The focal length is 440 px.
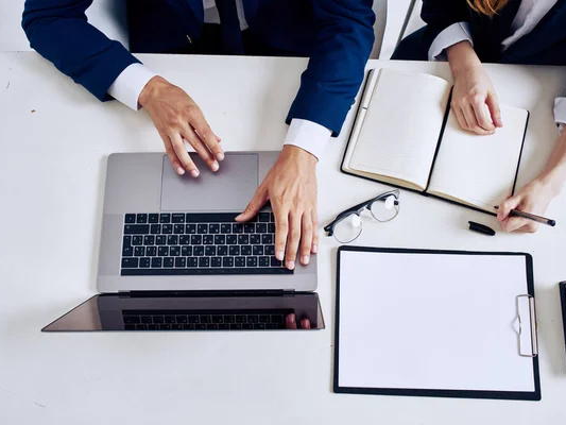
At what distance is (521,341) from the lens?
745mm

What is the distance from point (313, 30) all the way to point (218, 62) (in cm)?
30

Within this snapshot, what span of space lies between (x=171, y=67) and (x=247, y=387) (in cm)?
66

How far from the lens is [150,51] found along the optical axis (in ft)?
3.75

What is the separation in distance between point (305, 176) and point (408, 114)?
248 millimetres

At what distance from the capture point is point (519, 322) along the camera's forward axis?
0.76 meters

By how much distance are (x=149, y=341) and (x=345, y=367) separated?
0.34 meters

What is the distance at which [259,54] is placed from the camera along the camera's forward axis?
1.24 metres

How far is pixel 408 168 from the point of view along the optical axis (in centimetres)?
82

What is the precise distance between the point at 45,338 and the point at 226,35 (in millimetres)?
763

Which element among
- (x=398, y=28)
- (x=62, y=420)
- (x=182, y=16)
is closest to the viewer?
(x=62, y=420)

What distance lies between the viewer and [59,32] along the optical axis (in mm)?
884

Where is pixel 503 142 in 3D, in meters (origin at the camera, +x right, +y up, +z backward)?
(0.44, 0.14, -0.86)

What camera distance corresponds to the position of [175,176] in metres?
0.84

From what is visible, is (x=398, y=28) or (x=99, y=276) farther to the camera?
(x=398, y=28)

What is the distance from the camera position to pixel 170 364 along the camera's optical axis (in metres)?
0.74

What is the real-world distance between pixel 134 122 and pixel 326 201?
42cm

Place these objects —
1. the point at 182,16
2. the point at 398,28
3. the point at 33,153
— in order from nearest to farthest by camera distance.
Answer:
1. the point at 33,153
2. the point at 182,16
3. the point at 398,28

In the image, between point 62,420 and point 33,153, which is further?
point 33,153

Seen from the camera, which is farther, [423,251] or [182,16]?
[182,16]

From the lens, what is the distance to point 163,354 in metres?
0.75

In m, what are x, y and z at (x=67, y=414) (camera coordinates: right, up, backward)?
(-0.35, -0.33, -0.72)

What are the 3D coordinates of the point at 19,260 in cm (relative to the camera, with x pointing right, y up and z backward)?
(-48, -9, -81)
